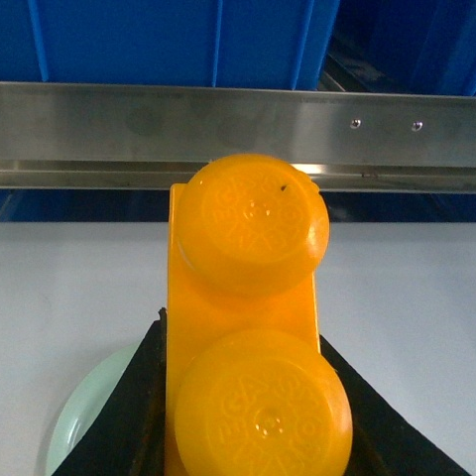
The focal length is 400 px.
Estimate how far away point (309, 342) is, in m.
0.078
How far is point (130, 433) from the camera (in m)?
0.063
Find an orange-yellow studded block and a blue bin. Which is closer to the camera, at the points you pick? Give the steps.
Orange-yellow studded block: at (249, 288), depth ≈ 6.8 cm
Blue bin: at (127, 40), depth ≈ 29.6 cm
Compare the depths: 6.8 < 29.6
Closer: orange-yellow studded block
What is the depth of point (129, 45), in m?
0.298
